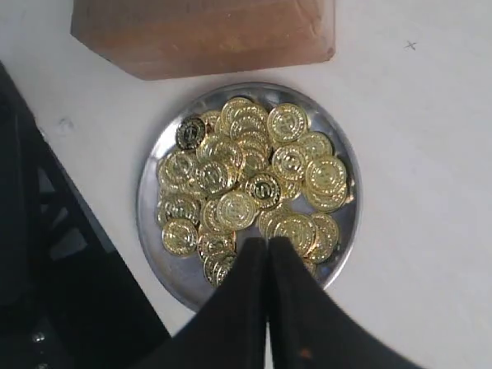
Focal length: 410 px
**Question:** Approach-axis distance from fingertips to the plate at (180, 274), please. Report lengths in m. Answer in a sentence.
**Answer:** Along where the gripper points, the separation between its tips and the plate at (180, 274) is 0.189 m.

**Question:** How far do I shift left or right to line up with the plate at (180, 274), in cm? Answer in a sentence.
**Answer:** Lining my fingers up with the plate at (180, 274) takes a sideways move of 6.9 cm left.

